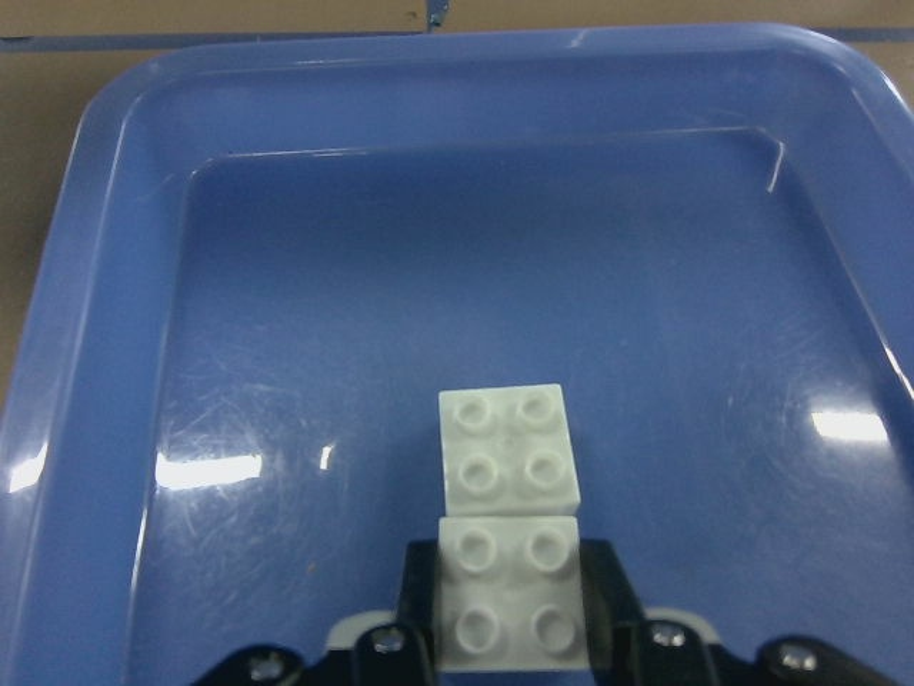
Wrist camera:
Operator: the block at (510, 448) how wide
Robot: Just about 0.031 meters.
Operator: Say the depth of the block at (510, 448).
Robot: Roughly 0.160 meters from the viewpoint.
